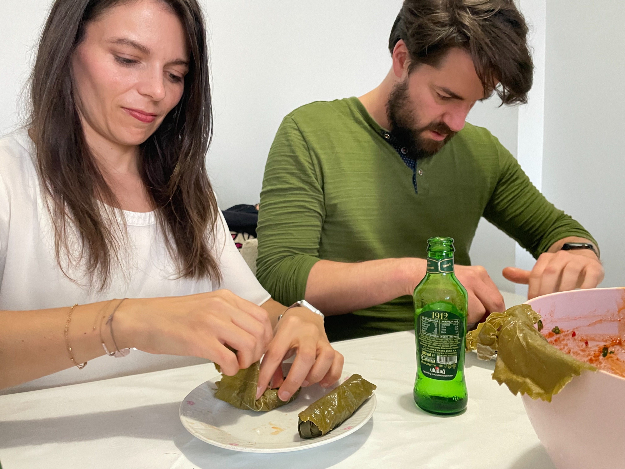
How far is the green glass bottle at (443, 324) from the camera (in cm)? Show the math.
Endpoints: (440, 236), (440, 413)
Actual span ≈ 25.0 cm
Apparent span = 413 - 236 = 177 px
Focal length ≈ 510 px
Distance = focal length · actual span / apparent span = 510 · 25.0 / 177 = 72.0 cm
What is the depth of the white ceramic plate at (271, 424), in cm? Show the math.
Endpoints: (179, 407), (368, 420)
Actual span ≈ 26.0 cm
Apparent span = √((368 - 179)² + (420 - 407)²) = 189 px
Distance = focal length · actual span / apparent span = 510 · 26.0 / 189 = 70.2 cm
